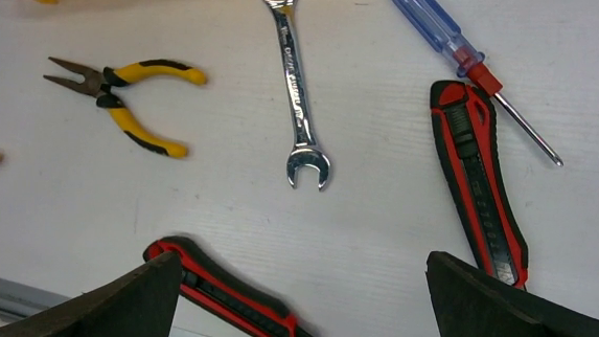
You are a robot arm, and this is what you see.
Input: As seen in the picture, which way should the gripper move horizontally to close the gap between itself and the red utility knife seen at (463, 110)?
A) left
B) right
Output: B
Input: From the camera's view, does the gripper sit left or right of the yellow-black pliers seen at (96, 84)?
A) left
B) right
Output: B
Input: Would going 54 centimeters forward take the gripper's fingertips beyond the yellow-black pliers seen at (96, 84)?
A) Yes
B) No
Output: A
